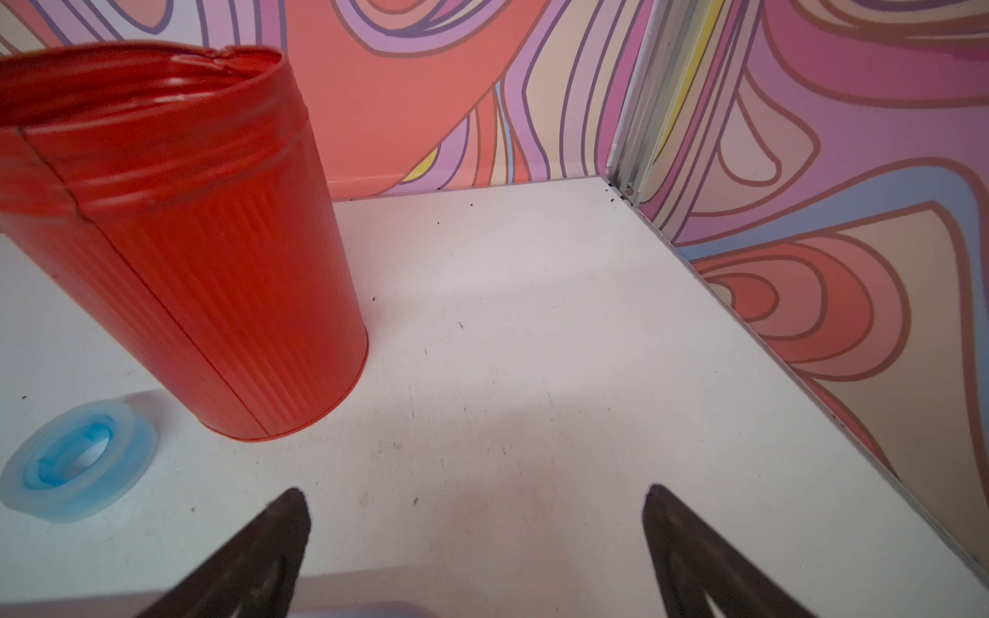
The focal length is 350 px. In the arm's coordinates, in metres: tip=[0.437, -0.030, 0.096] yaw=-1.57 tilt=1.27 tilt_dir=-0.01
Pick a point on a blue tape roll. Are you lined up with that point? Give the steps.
Blue tape roll: pixel (75, 464)
Going straight down, the gripper lands at: (473, 580)
Gap right in the image ≈ -0.206 m
Gap up in the image ≈ 0.040 m
Image right, in the arm's axes = (cos(yaw), sin(yaw)) = (cos(-1.57), sin(-1.57)) = (0.001, -1.000)
Image up, in the arm's axes = (-sin(yaw), cos(yaw)) = (1.000, 0.001)
Move = gap right * image right + gap up * image up = -0.206 * (0.001, -1.000) + 0.040 * (1.000, 0.001) = (0.040, 0.206) m
Goal = tip + move = (0.437, -0.030) + (0.040, 0.206) = (0.477, 0.176) m
Distance to move = sqrt(0.040^2 + 0.206^2) = 0.210 m
Lined up (within 0.02 m)? 0.210 >= 0.02, so no
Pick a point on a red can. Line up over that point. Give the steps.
Red can: pixel (188, 240)
Going straight down, the gripper lands at: (473, 580)
Gap right in the image ≈ -0.104 m
Gap up in the image ≈ 0.066 m
Image right, in the arm's axes = (cos(yaw), sin(yaw)) = (cos(-1.57), sin(-1.57)) = (0.001, -1.000)
Image up, in the arm's axes = (-sin(yaw), cos(yaw)) = (1.000, 0.001)
Move = gap right * image right + gap up * image up = -0.104 * (0.001, -1.000) + 0.066 * (1.000, 0.001) = (0.066, 0.104) m
Goal = tip + move = (0.437, -0.030) + (0.066, 0.104) = (0.503, 0.074) m
Distance to move = sqrt(0.066^2 + 0.104^2) = 0.123 m
Already lined up (within 0.02 m)? 0.123 >= 0.02, so no
